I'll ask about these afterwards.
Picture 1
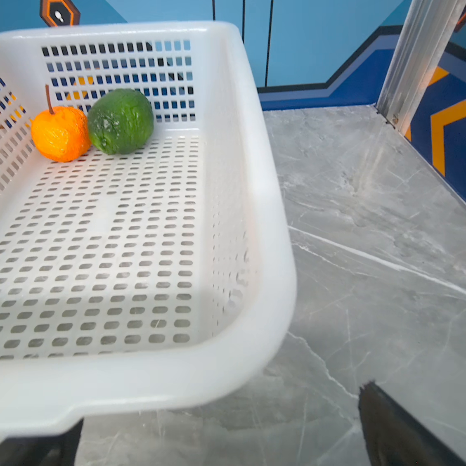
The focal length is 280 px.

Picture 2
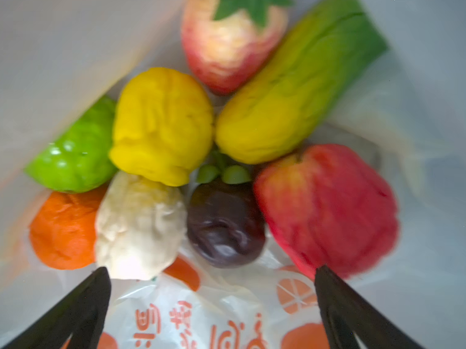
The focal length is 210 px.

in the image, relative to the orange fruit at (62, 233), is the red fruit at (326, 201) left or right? right
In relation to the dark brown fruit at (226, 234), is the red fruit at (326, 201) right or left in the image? right
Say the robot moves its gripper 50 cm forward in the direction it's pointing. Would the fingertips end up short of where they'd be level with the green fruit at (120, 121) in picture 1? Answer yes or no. no
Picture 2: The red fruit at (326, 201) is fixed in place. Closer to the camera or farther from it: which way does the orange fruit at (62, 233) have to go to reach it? closer
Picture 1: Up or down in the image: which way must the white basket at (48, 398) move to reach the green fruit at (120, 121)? up
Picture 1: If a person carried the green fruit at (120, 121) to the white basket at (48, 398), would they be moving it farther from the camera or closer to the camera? closer
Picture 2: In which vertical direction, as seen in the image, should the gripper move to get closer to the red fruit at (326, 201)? up
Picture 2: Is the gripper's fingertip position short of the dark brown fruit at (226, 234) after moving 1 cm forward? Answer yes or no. yes
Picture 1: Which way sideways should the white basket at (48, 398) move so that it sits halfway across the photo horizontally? right
